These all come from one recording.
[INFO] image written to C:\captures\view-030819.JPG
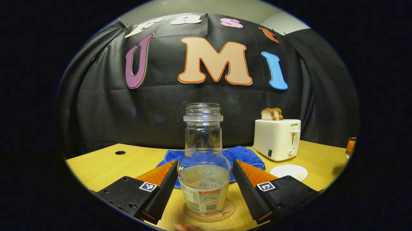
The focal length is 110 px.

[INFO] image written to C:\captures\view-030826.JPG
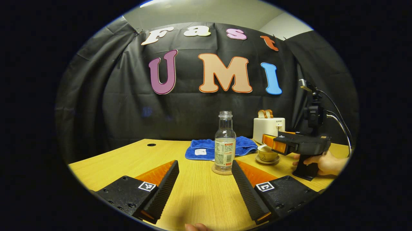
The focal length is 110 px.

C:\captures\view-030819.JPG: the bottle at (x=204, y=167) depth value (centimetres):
9.4
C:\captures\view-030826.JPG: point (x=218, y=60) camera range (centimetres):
57.4
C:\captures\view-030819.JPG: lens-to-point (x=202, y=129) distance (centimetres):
9.8
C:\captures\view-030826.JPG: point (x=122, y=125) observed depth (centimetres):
55.4
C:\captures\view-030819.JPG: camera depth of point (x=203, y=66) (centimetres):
44.7
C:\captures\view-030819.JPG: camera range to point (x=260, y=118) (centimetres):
47.3
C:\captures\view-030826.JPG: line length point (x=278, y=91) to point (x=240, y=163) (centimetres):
66.8
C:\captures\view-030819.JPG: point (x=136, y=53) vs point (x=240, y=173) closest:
point (x=240, y=173)
